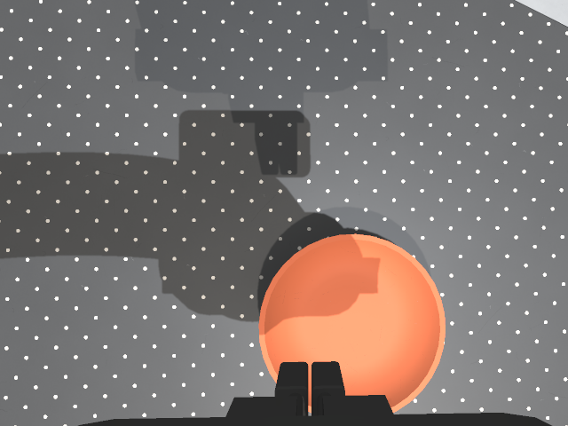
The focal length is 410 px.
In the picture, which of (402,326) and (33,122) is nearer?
(402,326)

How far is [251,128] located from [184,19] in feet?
0.25

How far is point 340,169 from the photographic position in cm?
24.7

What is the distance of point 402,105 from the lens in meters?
0.25

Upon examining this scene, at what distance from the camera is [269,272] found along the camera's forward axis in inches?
9.76

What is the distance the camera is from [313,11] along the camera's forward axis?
0.822 ft

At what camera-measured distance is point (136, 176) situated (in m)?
0.25

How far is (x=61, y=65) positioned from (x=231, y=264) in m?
0.16

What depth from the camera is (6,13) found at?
26.1 cm

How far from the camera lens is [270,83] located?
0.823 feet

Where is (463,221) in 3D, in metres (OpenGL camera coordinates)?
(0.109, -0.005, -0.242)

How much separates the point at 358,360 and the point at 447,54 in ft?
0.63

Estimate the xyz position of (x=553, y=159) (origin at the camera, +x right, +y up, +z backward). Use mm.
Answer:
(165, 33, -240)

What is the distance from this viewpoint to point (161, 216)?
252mm

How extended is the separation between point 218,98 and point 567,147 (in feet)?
0.70
